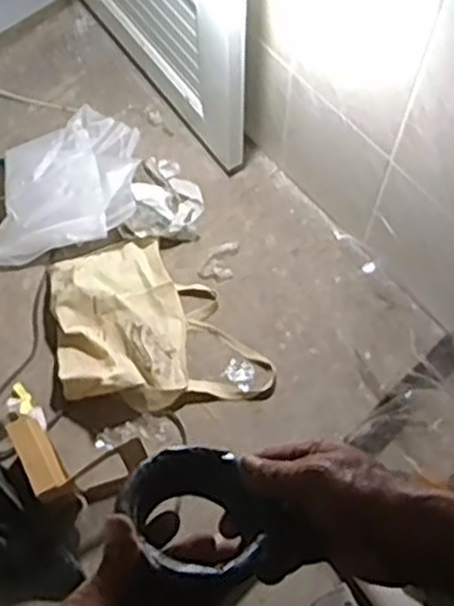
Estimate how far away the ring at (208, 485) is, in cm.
54.8
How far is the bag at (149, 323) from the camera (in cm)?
145.6
